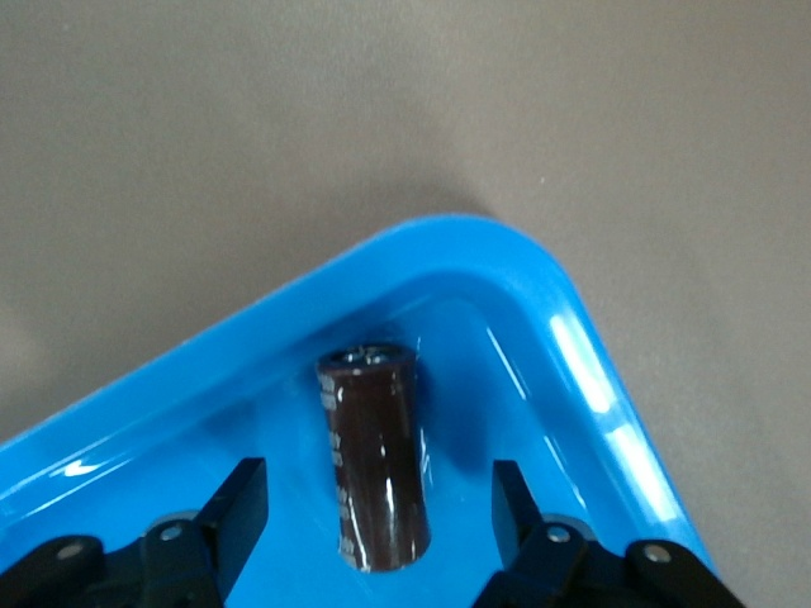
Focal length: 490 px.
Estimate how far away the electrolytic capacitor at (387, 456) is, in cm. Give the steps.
Real size ≈ 2.5 cm
Edge pixels: (333, 461), (421, 454)
Apparent size = √((421 - 333)² + (461 - 454)²) = 88 px
Distance = focal length × real size / apparent size = 490 × 2.5 / 88 = 13.9 cm
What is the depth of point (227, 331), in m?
0.134
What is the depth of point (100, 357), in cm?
16.7
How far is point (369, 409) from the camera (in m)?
0.131
